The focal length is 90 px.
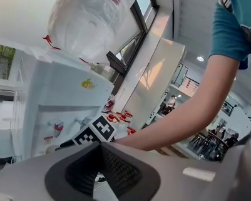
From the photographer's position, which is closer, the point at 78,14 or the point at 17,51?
the point at 78,14

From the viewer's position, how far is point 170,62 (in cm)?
139.1

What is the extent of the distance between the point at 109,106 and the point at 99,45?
1095 millimetres

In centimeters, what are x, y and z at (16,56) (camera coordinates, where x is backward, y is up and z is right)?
(-32.2, 31.2, -71.0)

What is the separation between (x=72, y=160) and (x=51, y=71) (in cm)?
16.3

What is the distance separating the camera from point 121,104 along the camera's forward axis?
1.627 metres

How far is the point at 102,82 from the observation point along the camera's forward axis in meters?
0.286

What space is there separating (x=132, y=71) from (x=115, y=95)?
513mm

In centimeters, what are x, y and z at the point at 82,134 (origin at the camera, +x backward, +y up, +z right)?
(-19.2, -8.0, -9.3)

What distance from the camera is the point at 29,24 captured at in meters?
0.305

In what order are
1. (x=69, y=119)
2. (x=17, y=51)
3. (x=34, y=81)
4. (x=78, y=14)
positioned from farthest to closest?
(x=17, y=51)
(x=69, y=119)
(x=78, y=14)
(x=34, y=81)

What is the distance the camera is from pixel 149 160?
0.072 meters

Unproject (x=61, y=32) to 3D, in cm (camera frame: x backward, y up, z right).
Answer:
(-17.6, 18.5, -15.9)

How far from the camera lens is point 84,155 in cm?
7.1

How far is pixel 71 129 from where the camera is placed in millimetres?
326

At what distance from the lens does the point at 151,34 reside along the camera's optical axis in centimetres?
148.9

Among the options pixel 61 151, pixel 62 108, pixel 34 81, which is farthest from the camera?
pixel 62 108

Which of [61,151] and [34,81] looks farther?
[34,81]

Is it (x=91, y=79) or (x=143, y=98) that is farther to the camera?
(x=143, y=98)

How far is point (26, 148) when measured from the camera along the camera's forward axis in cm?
14.9

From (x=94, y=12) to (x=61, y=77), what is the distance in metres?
0.195

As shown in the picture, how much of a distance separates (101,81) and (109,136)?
0.534 ft

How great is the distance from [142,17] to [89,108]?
1.570 metres
